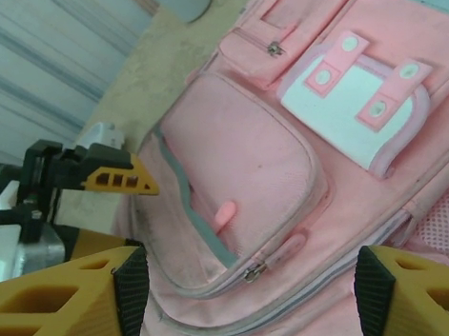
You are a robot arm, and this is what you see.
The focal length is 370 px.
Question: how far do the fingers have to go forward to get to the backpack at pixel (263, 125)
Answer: 199 mm

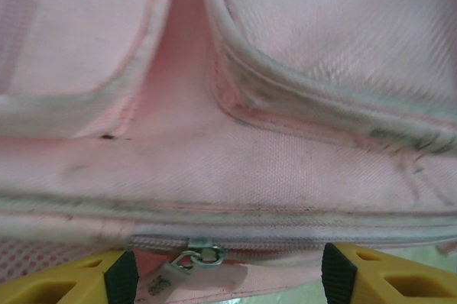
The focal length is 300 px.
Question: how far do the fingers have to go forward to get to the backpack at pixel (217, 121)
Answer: 26 mm

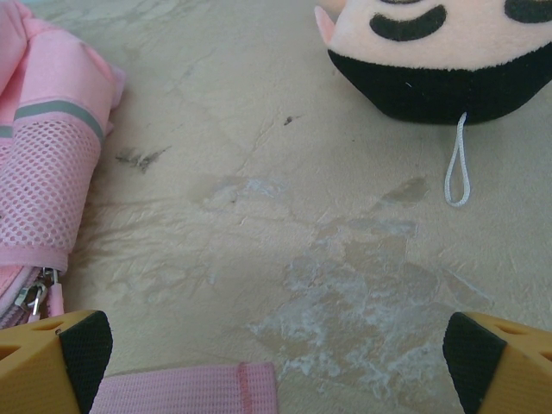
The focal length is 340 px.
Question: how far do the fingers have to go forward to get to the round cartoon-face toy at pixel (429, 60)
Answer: 90 mm

